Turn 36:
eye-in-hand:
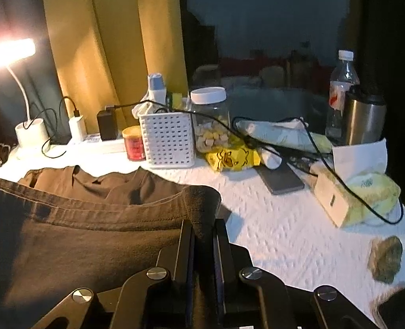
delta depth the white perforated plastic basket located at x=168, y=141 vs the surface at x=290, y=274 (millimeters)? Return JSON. {"value_mm": 196}
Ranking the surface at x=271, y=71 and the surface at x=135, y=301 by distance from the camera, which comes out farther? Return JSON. {"value": "surface at x=271, y=71"}
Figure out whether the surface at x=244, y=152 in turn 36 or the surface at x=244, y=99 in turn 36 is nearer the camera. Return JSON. {"value": "surface at x=244, y=152 in turn 36"}
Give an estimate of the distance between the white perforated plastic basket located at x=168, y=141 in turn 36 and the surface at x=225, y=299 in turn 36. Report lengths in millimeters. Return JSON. {"value_mm": 398}
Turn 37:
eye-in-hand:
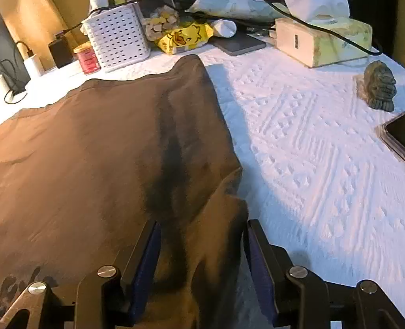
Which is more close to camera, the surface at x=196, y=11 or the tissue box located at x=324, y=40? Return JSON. {"value": "tissue box located at x=324, y=40"}
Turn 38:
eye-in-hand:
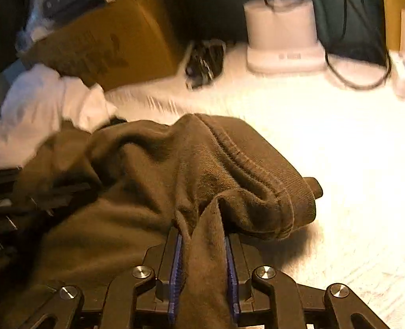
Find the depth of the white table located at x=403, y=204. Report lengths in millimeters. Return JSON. {"value_mm": 119}
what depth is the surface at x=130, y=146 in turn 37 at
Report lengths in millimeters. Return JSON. {"value_mm": 210}
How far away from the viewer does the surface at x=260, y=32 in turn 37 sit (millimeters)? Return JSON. {"value_mm": 389}
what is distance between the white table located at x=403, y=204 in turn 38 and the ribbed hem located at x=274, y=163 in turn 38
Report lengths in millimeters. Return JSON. {"value_mm": 102}
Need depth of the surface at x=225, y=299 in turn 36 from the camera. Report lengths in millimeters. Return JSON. {"value_mm": 69}
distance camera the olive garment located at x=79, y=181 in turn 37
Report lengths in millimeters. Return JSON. {"value_mm": 191}
